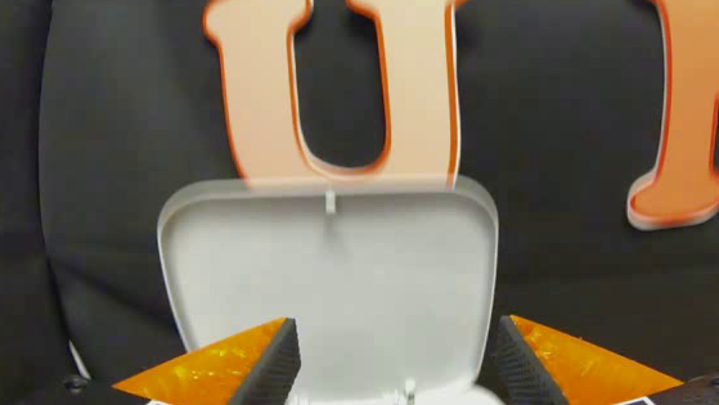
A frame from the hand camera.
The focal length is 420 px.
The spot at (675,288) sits 15.1 in from the camera.
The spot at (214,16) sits 18.3 in from the camera.
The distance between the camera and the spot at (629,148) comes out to 13.9 in.
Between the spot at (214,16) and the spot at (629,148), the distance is 21.0 in.
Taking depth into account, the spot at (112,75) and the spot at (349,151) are 15.0 in apart.
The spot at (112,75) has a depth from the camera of 19.7 in.
